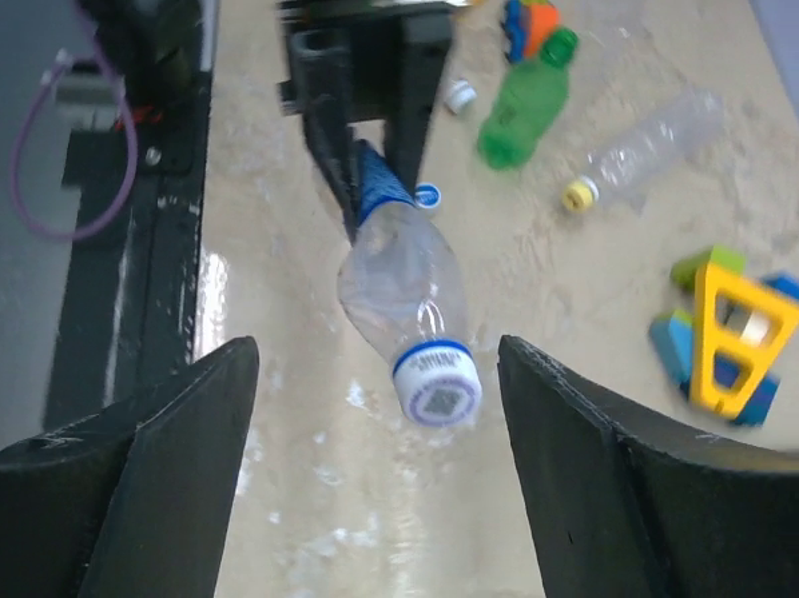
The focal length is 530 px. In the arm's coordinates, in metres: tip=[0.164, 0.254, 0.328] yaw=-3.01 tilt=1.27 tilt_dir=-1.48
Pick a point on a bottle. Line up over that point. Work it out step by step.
Bottle: pixel (402, 298)
Going straight down, the gripper lands at: (326, 449)
Error right in the picture ≈ 0.018 m
Error up in the picture ≈ 0.035 m
Picture right, in the arm's axes = (cos(yaw), sin(yaw)) = (cos(-3.01), sin(-3.01)) = (-0.991, -0.131)
Picture up, in the arm's axes = (-sin(yaw), cos(yaw)) = (0.131, -0.991)
Move = error right * picture right + error up * picture up = 0.018 * (-0.991, -0.131) + 0.035 * (0.131, -0.991) = (-0.013, -0.037) m
Target = tip + move = (0.164, 0.254) + (-0.013, -0.037) = (0.151, 0.217) m
Length of the move = sqrt((-0.013)^2 + (-0.037)^2) = 0.039 m
Lined up already (within 0.02 m)? 0.039 >= 0.02, so no
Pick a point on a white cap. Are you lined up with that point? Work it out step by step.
White cap: pixel (434, 377)
Going straight down, the gripper lands at: (326, 449)
Error right in the picture ≈ 0.024 m
Error up in the picture ≈ -0.001 m
Picture right, in the arm's axes = (cos(yaw), sin(yaw)) = (cos(-3.01), sin(-3.01)) = (-0.991, -0.131)
Picture up, in the arm's axes = (-sin(yaw), cos(yaw)) = (0.131, -0.991)
Move = error right * picture right + error up * picture up = 0.024 * (-0.991, -0.131) + (-0.001) * (0.131, -0.991) = (-0.024, -0.002) m
Target = tip + move = (0.164, 0.254) + (-0.024, -0.002) = (0.140, 0.252) m
Length of the move = sqrt((-0.024)^2 + (-0.002)^2) = 0.024 m
Lined up (within 0.02 m)? 0.024 >= 0.02, so no
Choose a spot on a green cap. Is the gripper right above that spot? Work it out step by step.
Green cap: pixel (560, 47)
Going straight down, the gripper lands at: (326, 449)
Error right in the picture ≈ 0.170 m
Error up in the picture ≈ 0.300 m
Picture right, in the arm's axes = (cos(yaw), sin(yaw)) = (cos(-3.01), sin(-3.01)) = (-0.991, -0.131)
Picture up, in the arm's axes = (-sin(yaw), cos(yaw)) = (0.131, -0.991)
Move = error right * picture right + error up * picture up = 0.170 * (-0.991, -0.131) + 0.300 * (0.131, -0.991) = (-0.129, -0.320) m
Target = tip + move = (0.164, 0.254) + (-0.129, -0.320) = (0.035, -0.066) m
Length of the move = sqrt((-0.129)^2 + (-0.320)^2) = 0.345 m
Lined up (within 0.02 m)? 0.345 >= 0.02, so no
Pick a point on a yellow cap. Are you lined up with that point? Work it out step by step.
Yellow cap: pixel (577, 198)
Going straight down, the gripper lands at: (326, 449)
Error right in the picture ≈ 0.232 m
Error up in the picture ≈ 0.233 m
Picture right, in the arm's axes = (cos(yaw), sin(yaw)) = (cos(-3.01), sin(-3.01)) = (-0.991, -0.131)
Picture up, in the arm's axes = (-sin(yaw), cos(yaw)) = (0.131, -0.991)
Move = error right * picture right + error up * picture up = 0.232 * (-0.991, -0.131) + 0.233 * (0.131, -0.991) = (-0.199, -0.261) m
Target = tip + move = (0.164, 0.254) + (-0.199, -0.261) = (-0.035, -0.007) m
Length of the move = sqrt((-0.199)^2 + (-0.261)^2) = 0.328 m
Lined up (within 0.02 m)? 0.328 >= 0.02, so no
